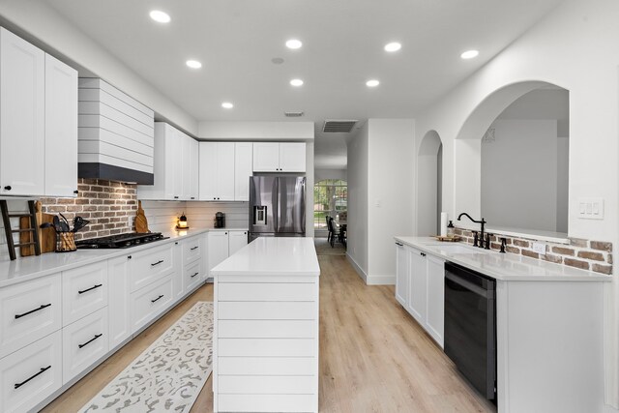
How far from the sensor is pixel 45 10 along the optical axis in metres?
2.00

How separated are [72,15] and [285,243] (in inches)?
98.0

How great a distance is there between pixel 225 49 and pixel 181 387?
9.05ft

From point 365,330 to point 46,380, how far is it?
252 cm

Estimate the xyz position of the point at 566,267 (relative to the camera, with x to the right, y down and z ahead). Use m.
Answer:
(1.69, 0.40, 1.88)

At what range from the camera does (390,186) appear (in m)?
4.66

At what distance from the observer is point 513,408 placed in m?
1.65

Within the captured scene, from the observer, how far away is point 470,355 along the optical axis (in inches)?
76.4

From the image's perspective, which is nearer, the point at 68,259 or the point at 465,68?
the point at 68,259

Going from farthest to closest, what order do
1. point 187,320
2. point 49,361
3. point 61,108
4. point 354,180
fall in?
point 354,180 > point 187,320 > point 61,108 > point 49,361

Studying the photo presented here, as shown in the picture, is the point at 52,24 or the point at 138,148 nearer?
the point at 52,24

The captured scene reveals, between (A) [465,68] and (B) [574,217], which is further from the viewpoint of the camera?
(A) [465,68]

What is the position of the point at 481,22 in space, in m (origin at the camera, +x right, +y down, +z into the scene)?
(1.33, -1.42, 2.21)

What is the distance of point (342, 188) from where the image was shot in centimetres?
1177

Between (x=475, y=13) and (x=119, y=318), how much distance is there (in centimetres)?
373

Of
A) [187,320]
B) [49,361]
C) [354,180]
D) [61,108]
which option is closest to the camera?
[49,361]

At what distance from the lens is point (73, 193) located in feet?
7.48

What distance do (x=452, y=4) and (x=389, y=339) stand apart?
2.82 metres

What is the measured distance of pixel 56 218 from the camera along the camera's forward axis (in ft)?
7.43

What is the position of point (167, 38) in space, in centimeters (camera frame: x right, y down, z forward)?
(-119, -142, 241)

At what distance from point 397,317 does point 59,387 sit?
3010 millimetres

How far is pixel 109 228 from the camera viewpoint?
3248mm

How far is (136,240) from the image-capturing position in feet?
9.34
